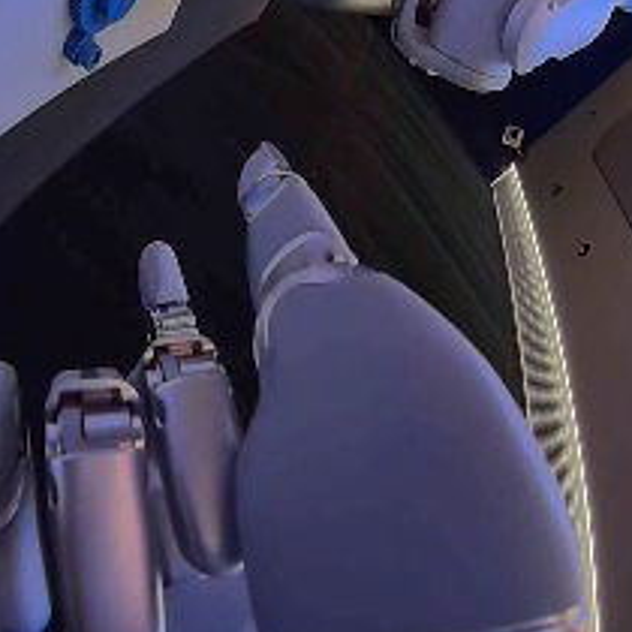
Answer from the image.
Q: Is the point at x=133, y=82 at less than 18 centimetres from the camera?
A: no
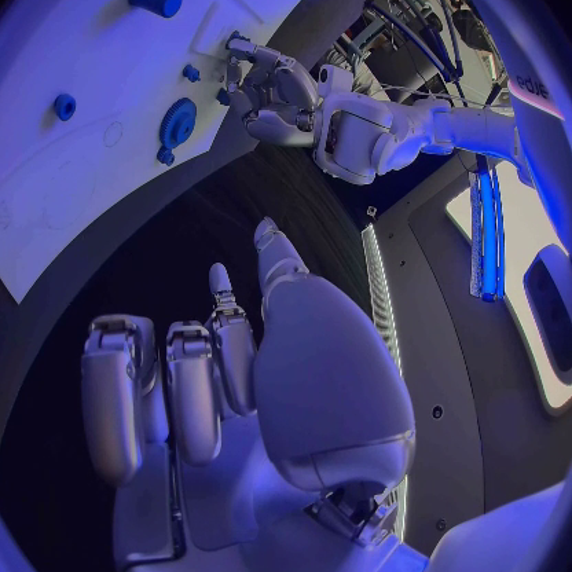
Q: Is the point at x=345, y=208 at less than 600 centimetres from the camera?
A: yes
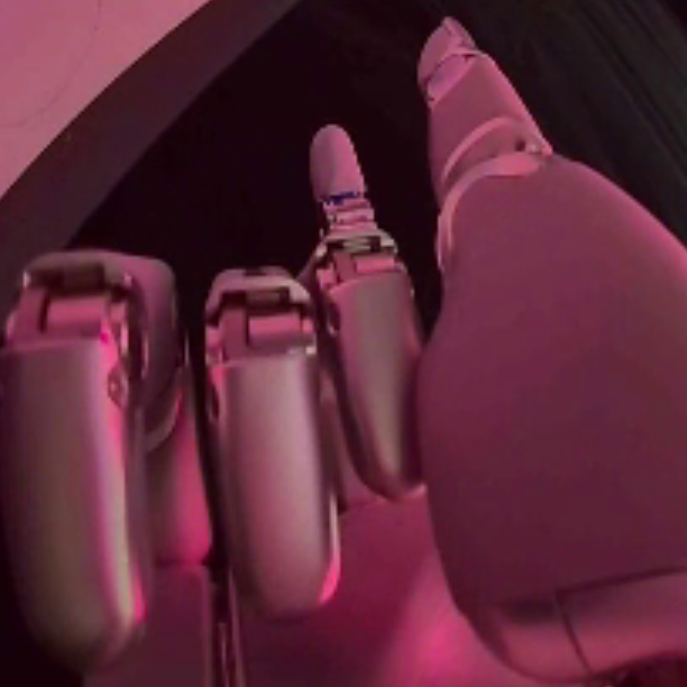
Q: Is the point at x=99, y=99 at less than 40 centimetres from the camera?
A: yes
